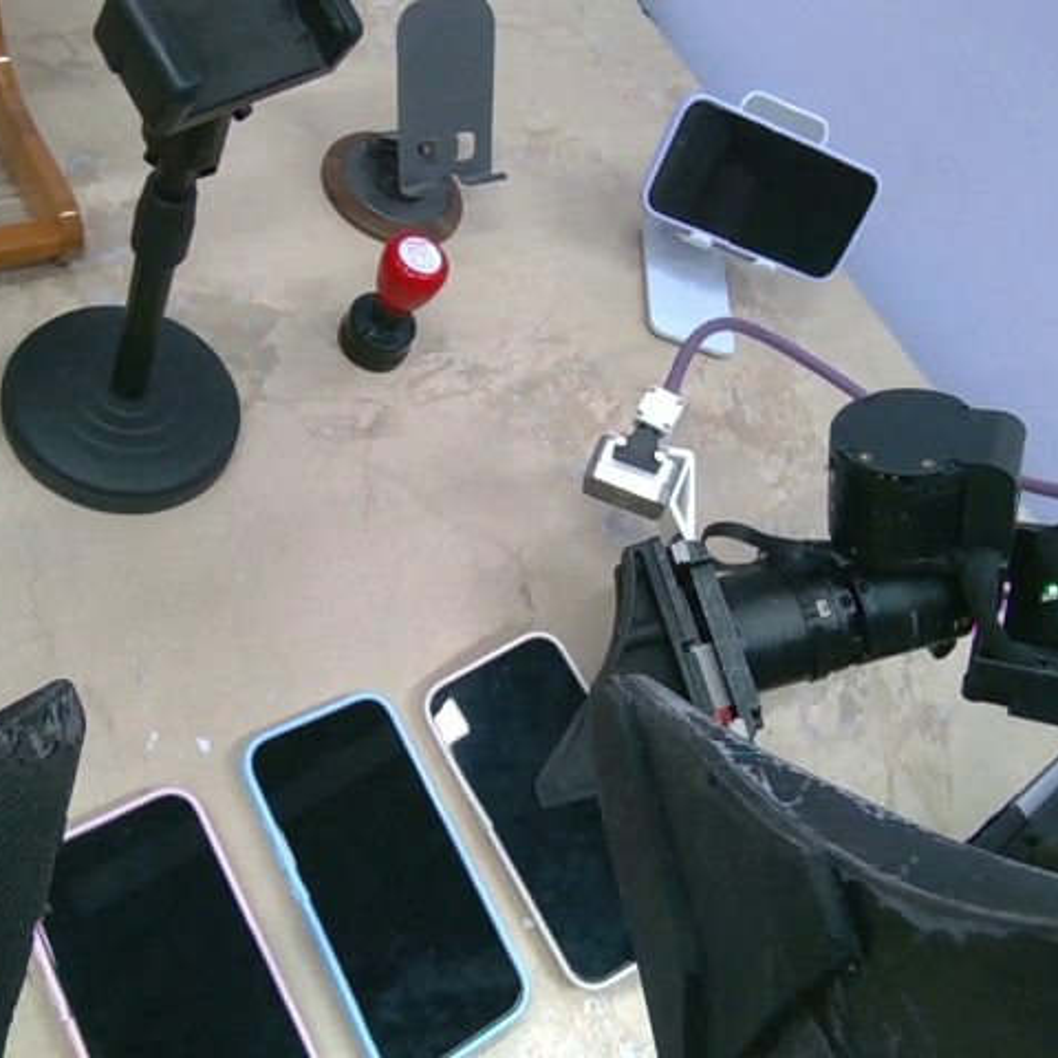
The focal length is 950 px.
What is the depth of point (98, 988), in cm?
34.0
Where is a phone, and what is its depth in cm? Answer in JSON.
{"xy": [366, 847], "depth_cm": 39.9}
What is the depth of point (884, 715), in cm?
55.1
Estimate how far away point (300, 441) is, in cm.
49.3
